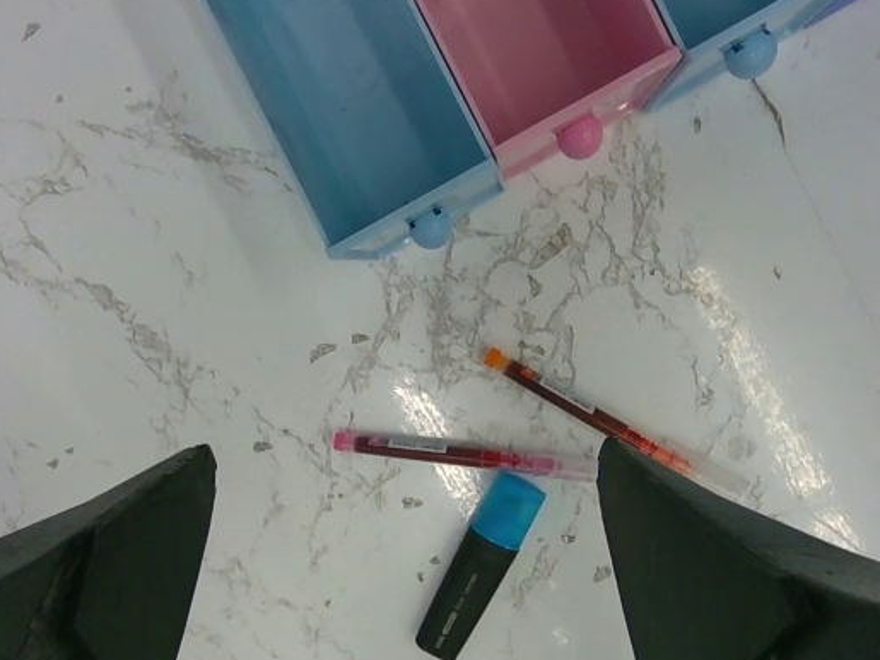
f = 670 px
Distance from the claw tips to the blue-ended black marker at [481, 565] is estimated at 0.206 meters.
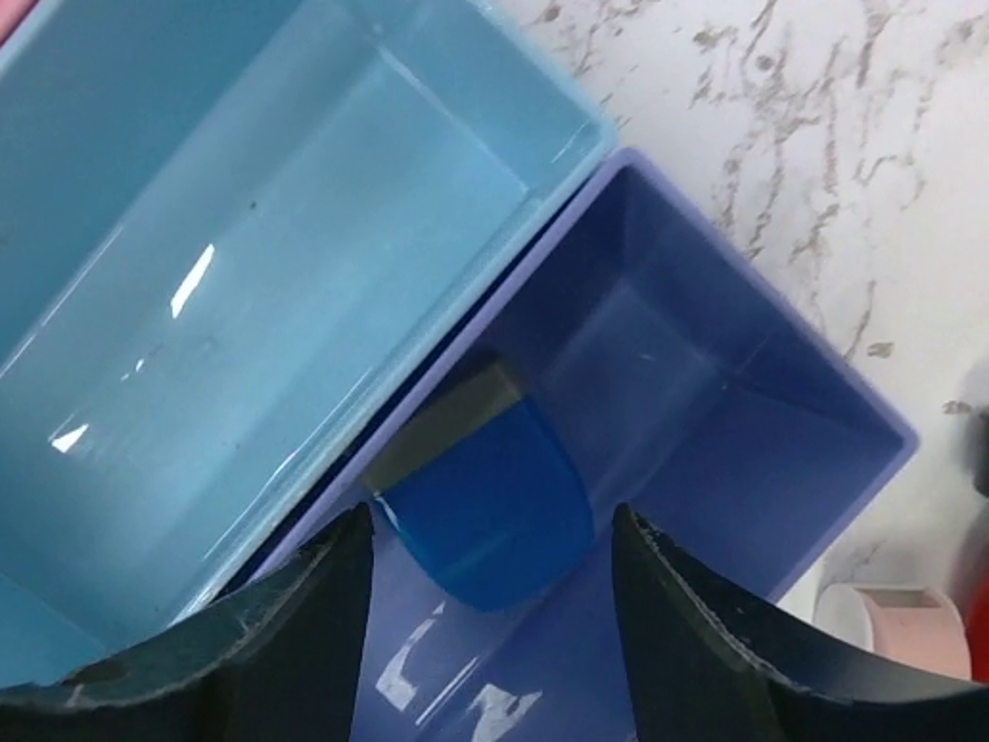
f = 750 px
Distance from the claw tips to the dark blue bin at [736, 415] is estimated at 0.071 meters.
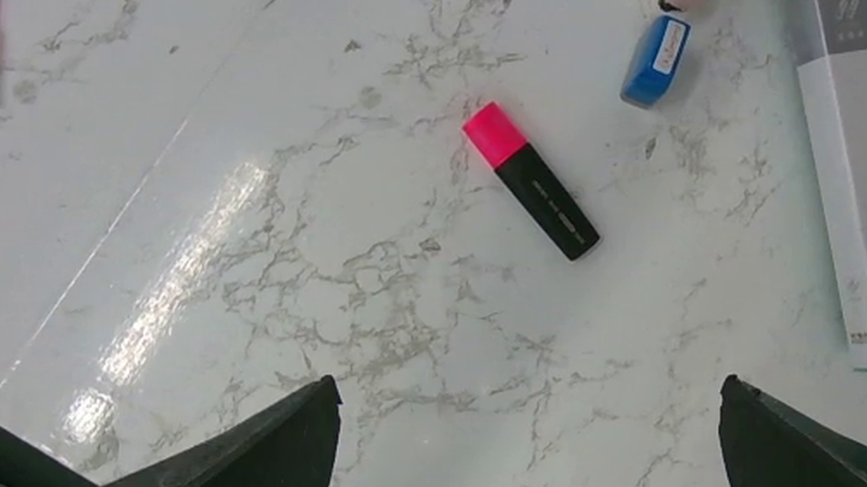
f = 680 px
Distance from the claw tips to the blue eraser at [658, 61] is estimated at 0.283 meters.
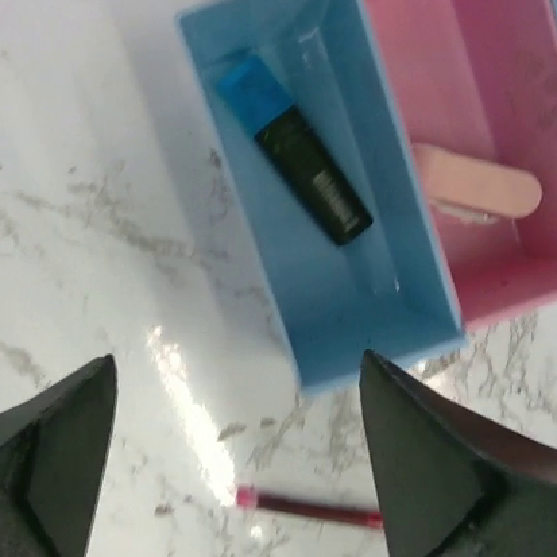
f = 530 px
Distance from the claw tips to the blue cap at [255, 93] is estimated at 0.170 meters.
